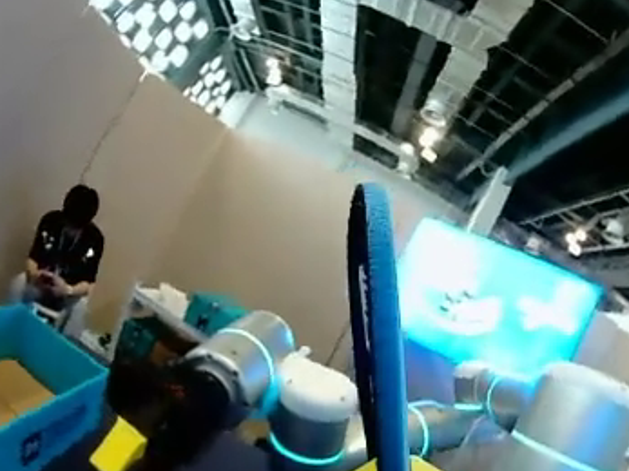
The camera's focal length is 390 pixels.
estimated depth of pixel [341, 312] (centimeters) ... 224.5
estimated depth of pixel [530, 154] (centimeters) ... 578.7
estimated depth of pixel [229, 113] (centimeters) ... 868.3
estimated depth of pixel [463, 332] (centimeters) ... 166.5
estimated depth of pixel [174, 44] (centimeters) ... 607.2
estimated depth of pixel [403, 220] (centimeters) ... 235.8
